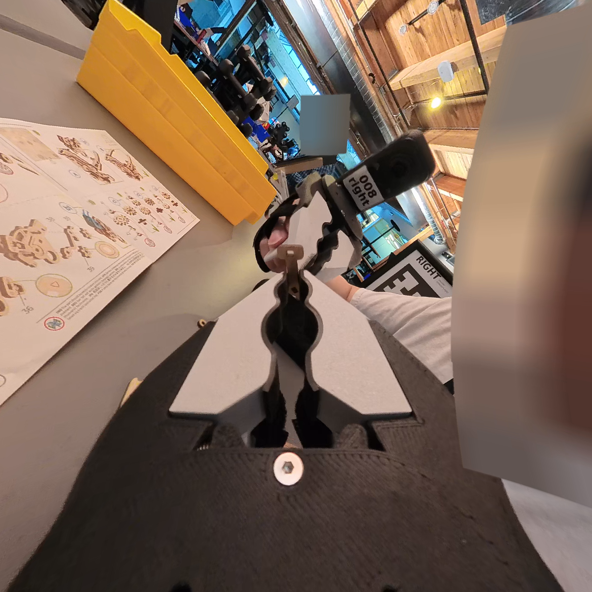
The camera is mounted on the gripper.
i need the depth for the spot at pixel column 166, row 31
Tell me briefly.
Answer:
97.9 cm or so.
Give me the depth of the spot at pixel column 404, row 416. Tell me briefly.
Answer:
Estimated at 6.4 cm.
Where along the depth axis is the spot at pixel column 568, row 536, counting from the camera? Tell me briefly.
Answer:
The camera is 19.9 cm from the spot at pixel column 568, row 536.
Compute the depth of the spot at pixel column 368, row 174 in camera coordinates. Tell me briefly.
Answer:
Estimated at 24.1 cm.
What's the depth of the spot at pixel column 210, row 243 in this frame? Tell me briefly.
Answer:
The camera is 34.5 cm from the spot at pixel column 210, row 243.
